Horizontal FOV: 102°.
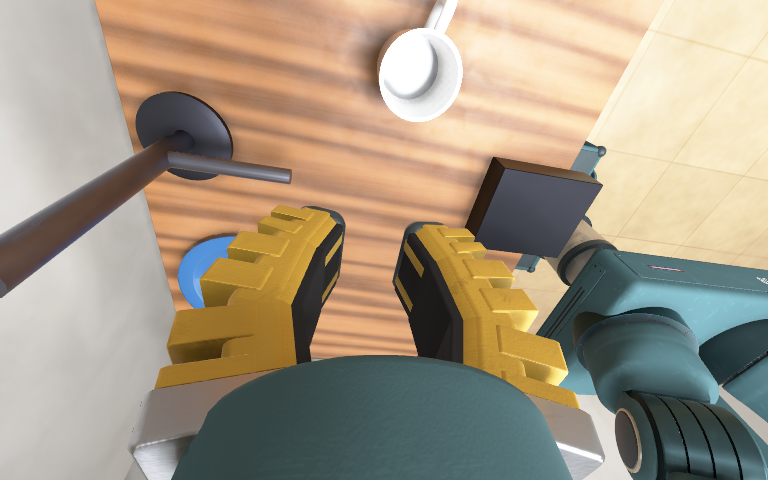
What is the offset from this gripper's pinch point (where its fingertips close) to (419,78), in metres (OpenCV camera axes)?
(0.048, -0.202, 0.254)

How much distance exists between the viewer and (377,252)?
1.722 feet

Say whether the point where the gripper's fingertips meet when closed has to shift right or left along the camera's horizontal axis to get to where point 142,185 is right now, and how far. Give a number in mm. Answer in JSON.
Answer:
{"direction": "left", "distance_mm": 225}

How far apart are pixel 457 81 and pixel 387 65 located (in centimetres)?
10.3

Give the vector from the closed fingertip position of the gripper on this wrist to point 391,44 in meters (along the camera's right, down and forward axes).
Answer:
(0.012, -0.185, 0.162)

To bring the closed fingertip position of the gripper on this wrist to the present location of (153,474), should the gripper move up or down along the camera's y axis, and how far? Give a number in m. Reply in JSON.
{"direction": "down", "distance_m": 0.028}

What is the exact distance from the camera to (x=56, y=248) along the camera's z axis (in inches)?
8.31

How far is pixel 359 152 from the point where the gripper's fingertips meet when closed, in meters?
0.334

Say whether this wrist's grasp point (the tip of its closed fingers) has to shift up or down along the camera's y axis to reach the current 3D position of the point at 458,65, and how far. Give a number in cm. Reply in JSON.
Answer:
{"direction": "up", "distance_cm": 17.4}

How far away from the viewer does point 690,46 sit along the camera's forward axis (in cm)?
123.7

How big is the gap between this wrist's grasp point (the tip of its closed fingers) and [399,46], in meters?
0.327

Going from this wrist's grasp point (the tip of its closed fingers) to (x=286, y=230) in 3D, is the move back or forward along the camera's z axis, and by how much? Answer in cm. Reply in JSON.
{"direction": "back", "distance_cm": 2.1}

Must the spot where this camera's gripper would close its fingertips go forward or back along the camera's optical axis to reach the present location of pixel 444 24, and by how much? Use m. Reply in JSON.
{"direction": "forward", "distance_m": 0.165}

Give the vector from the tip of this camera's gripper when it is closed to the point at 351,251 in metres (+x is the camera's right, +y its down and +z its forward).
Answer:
(-0.049, 0.010, 0.402)

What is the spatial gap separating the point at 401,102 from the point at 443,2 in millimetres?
101

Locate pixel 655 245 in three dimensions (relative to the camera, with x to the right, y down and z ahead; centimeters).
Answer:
(159.8, 3.2, 183.0)

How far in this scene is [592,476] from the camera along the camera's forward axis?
1.932 metres

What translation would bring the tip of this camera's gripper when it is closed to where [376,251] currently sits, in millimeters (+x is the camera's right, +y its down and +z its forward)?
(-8, 10, 406)

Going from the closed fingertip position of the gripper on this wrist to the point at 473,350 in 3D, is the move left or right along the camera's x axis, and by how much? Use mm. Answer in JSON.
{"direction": "right", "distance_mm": 26}

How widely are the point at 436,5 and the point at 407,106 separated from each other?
0.319 ft
